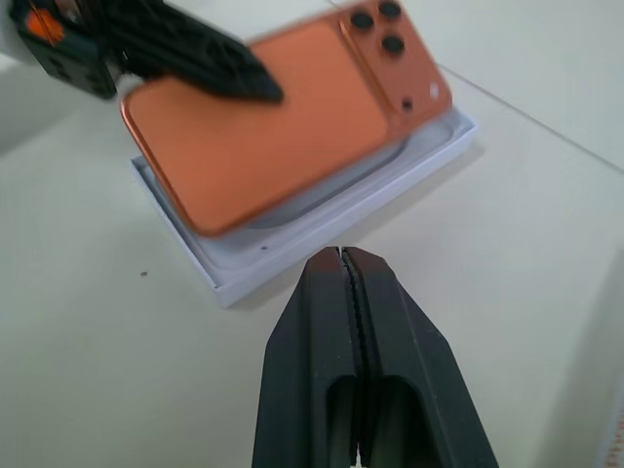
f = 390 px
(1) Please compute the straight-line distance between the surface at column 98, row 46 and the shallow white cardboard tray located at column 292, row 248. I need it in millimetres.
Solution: ~115 mm
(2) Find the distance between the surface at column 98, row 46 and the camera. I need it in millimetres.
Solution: ~151 mm
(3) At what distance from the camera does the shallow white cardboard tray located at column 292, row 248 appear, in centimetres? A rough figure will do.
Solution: ~18 cm
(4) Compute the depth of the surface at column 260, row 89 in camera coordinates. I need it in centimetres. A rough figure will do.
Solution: ~16 cm
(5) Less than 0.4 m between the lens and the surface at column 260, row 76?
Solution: yep
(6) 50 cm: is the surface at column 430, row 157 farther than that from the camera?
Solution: nope
